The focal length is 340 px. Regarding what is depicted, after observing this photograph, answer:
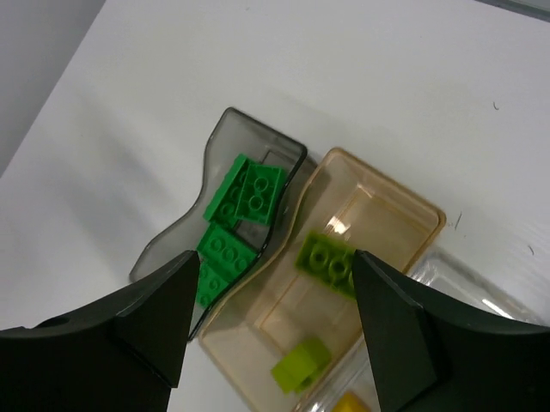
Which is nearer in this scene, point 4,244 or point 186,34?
point 186,34

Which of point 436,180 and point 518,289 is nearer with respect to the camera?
point 518,289

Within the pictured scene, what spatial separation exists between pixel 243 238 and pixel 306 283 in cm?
7.1

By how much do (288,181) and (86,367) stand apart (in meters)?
0.171

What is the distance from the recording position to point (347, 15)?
0.300 metres

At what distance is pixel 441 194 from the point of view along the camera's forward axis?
9.40 inches

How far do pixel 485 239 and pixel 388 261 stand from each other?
65 mm

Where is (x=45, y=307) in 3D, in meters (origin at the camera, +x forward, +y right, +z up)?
(0.409, -0.289, -0.120)

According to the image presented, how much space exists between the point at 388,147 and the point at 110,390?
0.241 metres

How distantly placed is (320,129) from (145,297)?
231mm

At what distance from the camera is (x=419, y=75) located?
26.1 centimetres

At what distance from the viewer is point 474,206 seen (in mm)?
228

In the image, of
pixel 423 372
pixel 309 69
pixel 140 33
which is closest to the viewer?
pixel 423 372

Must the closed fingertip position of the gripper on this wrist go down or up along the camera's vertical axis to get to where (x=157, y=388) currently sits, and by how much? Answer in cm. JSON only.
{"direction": "down", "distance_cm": 3.1}

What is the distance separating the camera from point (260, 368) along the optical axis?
272 millimetres

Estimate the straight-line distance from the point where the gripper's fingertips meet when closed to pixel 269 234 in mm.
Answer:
93

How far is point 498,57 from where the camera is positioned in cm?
23.9

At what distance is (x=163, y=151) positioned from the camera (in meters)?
0.370

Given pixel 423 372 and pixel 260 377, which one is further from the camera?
pixel 260 377

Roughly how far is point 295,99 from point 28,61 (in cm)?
48.9

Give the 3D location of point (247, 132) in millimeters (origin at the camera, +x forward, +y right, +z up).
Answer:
(279, -28, 64)

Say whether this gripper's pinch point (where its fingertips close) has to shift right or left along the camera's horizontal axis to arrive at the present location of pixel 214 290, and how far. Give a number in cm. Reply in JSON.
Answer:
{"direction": "left", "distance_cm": 5.2}

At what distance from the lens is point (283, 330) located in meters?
0.271

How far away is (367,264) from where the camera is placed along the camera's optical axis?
126mm

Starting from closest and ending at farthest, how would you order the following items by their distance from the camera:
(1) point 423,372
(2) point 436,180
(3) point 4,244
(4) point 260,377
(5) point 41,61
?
(1) point 423,372, (2) point 436,180, (4) point 260,377, (3) point 4,244, (5) point 41,61

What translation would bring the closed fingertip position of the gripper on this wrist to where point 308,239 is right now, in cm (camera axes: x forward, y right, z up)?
(9.7, 2.3, 0.1)

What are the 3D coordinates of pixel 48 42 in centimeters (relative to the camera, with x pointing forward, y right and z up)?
(53.2, -37.1, 26.7)
